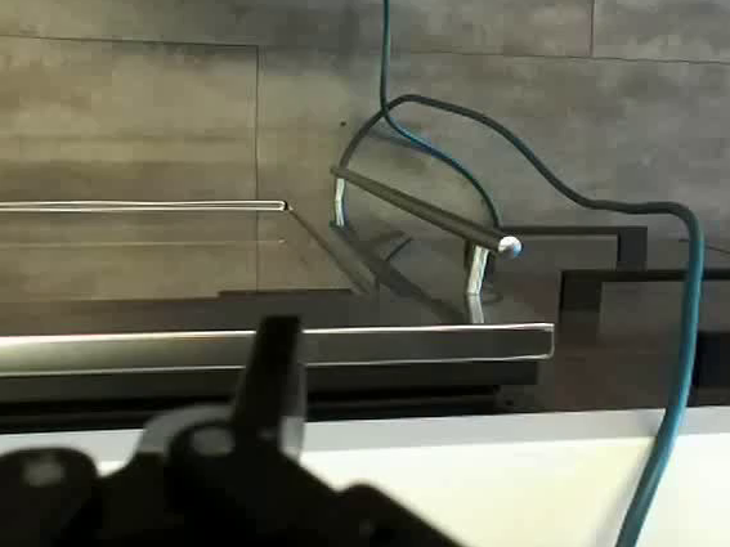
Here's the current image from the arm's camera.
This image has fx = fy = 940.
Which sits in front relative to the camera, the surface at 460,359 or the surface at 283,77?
surface at 460,359
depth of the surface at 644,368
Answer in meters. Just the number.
0.52
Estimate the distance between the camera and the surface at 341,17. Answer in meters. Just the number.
1.45
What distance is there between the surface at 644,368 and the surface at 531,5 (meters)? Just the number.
1.10
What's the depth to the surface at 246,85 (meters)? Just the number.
1.45
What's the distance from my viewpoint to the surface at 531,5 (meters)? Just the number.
1.50
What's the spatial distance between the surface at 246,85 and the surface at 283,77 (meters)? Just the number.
0.06
